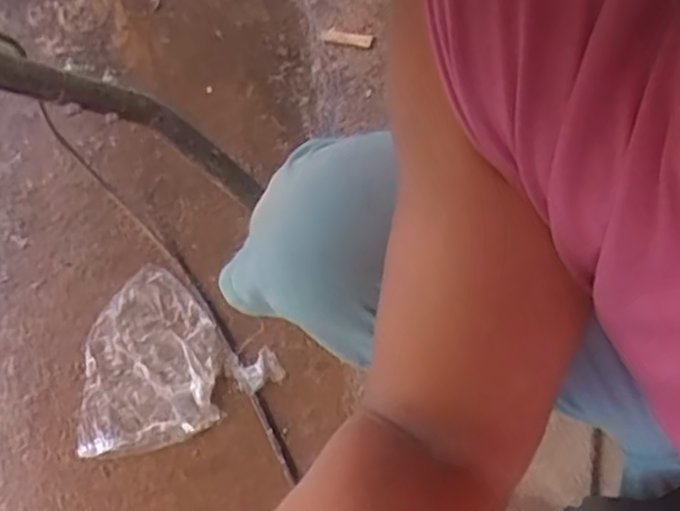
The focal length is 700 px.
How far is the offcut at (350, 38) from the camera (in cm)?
89.8
